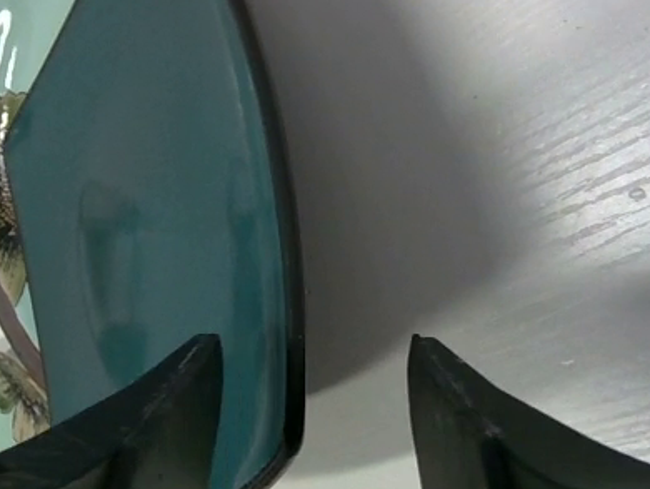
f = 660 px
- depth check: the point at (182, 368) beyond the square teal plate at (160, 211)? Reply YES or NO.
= NO.
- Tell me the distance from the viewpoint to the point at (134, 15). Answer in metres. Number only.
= 0.205
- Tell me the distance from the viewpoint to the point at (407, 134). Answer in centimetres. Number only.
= 19.7
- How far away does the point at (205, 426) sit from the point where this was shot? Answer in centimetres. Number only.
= 12.7
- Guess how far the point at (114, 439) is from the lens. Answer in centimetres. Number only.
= 8.5
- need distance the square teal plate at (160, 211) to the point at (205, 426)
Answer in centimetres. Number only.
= 9.2
